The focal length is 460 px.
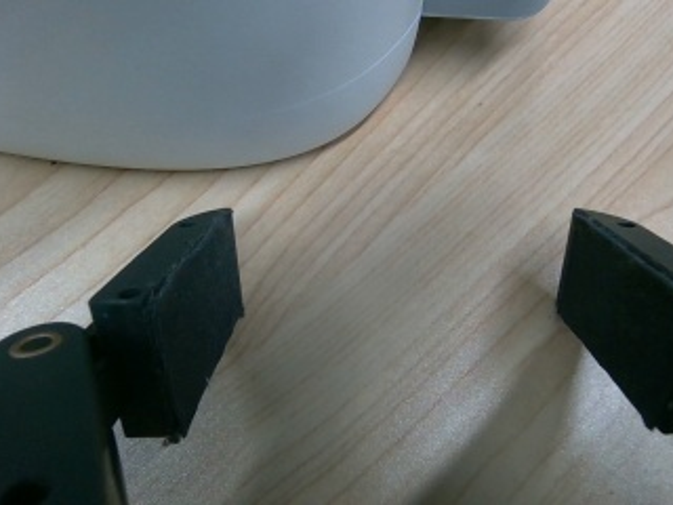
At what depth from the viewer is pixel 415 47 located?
5.29 inches

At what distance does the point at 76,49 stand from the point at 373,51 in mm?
57

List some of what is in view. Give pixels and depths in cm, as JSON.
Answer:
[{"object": "wooden table", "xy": [430, 190], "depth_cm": 11.3}]

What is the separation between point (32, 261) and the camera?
4.33 inches

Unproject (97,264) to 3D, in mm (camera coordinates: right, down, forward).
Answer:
(-55, 3, 109)

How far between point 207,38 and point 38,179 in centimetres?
6.7

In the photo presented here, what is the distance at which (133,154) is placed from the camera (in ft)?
0.361

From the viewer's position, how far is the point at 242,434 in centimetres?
9.1

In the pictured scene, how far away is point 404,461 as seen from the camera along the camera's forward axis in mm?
88

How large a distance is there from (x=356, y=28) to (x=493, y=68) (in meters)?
0.058

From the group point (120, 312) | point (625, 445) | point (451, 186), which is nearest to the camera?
point (120, 312)

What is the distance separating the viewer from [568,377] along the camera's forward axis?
0.093 m

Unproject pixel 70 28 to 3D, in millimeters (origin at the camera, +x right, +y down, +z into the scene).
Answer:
(-45, -38, 81)

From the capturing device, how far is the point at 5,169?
0.121 metres

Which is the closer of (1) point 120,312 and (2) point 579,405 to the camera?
(1) point 120,312

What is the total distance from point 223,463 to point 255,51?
79 mm

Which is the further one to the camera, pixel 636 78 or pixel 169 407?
pixel 636 78

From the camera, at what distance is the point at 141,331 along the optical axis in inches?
2.61
